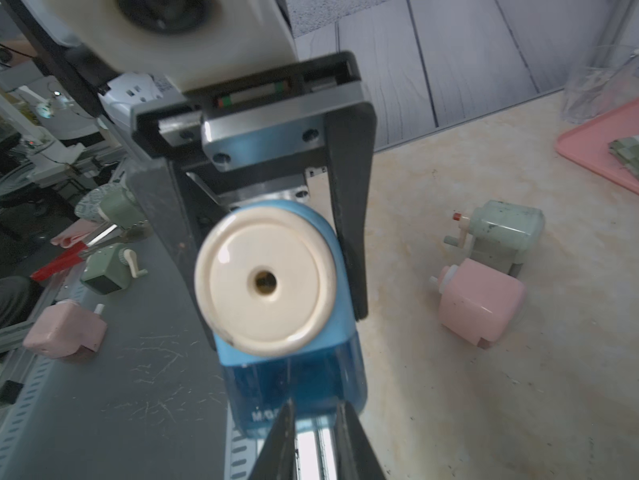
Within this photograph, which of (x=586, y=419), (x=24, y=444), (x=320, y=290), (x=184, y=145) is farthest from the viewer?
(x=24, y=444)

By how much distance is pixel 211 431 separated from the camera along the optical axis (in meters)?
0.320

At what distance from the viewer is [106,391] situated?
0.389 metres

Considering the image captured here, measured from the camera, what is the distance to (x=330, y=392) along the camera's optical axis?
9.9 centimetres

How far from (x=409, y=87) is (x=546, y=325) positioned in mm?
490

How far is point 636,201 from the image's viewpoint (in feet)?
1.226

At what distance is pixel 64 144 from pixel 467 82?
4.213 feet

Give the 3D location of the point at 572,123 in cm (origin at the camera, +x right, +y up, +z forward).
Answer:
(45.6, 19.5, 49.9)

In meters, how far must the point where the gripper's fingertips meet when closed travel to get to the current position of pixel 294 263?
0.049

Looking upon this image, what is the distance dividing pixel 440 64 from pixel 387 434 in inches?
24.69

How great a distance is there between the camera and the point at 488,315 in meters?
0.262

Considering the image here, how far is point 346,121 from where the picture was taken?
0.093 m

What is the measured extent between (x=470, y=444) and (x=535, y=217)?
23.4 cm

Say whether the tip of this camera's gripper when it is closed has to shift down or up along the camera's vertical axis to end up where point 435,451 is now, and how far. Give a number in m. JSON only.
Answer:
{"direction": "down", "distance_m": 0.143}

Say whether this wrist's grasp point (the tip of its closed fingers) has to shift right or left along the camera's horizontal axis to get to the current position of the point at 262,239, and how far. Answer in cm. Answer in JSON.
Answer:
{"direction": "left", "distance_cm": 2.0}

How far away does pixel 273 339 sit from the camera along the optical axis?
0.093m

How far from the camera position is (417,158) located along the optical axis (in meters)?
0.543

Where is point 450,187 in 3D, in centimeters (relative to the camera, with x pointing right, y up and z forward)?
(22.8, 8.4, 47.4)

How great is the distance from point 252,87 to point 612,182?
54.8 cm

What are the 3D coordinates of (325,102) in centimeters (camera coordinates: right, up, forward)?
(0.2, 4.3, 9.3)

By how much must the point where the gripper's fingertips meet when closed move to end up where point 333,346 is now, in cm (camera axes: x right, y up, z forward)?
(0.5, 1.9, 0.5)

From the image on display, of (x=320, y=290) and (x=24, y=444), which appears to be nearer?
(x=320, y=290)

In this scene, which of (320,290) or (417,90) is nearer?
(320,290)

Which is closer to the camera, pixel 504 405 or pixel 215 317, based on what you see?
pixel 215 317

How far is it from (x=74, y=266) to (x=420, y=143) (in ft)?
2.641

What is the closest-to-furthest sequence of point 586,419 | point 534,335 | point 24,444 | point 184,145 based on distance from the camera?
point 184,145
point 586,419
point 534,335
point 24,444

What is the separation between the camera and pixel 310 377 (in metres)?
0.099
